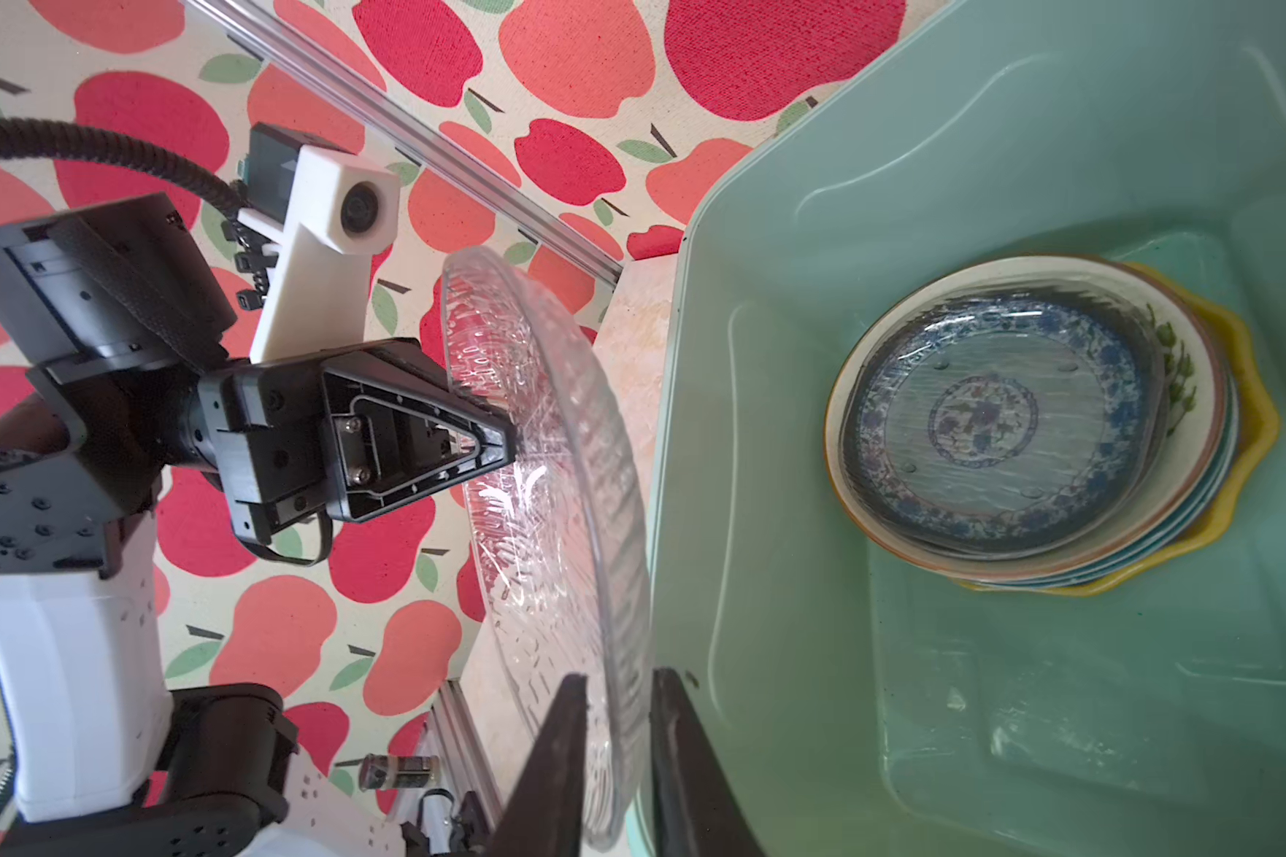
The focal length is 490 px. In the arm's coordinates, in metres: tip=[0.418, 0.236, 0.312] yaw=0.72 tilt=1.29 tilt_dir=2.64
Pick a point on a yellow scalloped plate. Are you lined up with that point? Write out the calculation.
Yellow scalloped plate: pixel (1200, 539)
Spot straight below the gripper: (1053, 767)
Gap right in the image ≈ 0.097 m
Gap up in the image ≈ 0.073 m
Image right, in the arm's axes = (cos(yaw), sin(yaw)) = (cos(0.72), sin(0.72)) = (0.752, 0.659)
Image up, in the arm's axes = (-sin(yaw), cos(yaw)) = (-0.659, 0.752)
Move = gap right × image right + gap up × image up = 0.097 × (0.752, 0.659) + 0.073 × (-0.659, 0.752) = (0.025, 0.119) m
Goal = tip + move = (0.418, 0.236) + (0.025, 0.119) = (0.443, 0.355) m
Distance to move = √(0.025² + 0.119²) = 0.122 m
Lined up (within 0.02 m)? 0.122 ≥ 0.02, so no
